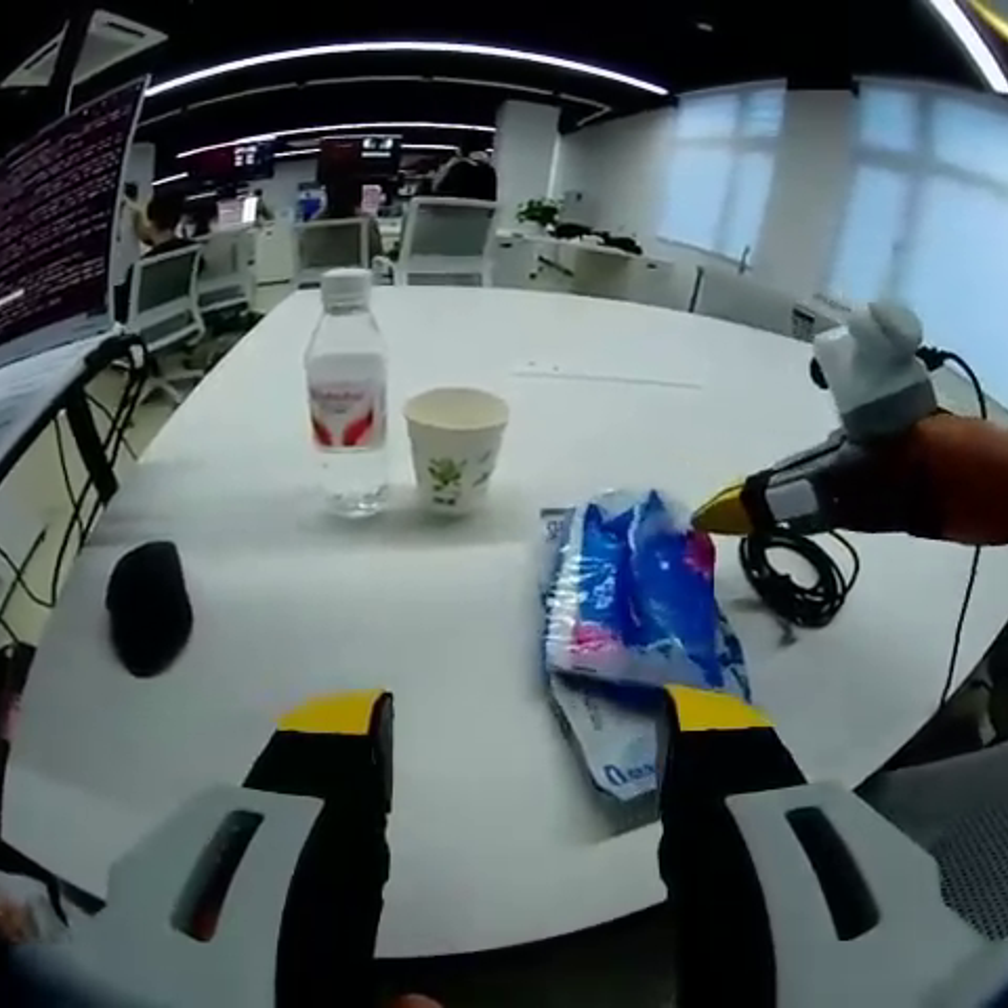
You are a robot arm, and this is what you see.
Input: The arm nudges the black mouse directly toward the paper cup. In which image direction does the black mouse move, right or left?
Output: Right
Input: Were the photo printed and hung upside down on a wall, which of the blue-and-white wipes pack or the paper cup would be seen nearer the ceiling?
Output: The blue-and-white wipes pack
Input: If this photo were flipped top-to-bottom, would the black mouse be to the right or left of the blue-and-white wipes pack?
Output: Left
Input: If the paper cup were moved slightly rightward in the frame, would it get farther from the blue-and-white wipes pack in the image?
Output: No
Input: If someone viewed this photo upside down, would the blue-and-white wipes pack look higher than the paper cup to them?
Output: Yes
